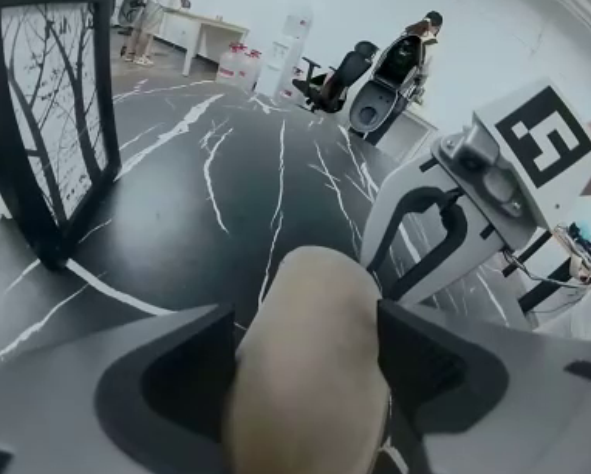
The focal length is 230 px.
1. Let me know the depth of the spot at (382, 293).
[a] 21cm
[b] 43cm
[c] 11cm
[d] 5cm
a
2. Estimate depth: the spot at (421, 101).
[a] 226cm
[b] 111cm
a
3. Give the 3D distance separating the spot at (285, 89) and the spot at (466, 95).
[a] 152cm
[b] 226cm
b
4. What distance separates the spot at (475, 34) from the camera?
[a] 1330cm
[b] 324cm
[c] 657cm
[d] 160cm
d
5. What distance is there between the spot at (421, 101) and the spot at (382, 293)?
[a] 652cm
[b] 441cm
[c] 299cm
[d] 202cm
c
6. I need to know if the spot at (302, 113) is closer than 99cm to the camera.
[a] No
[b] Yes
b
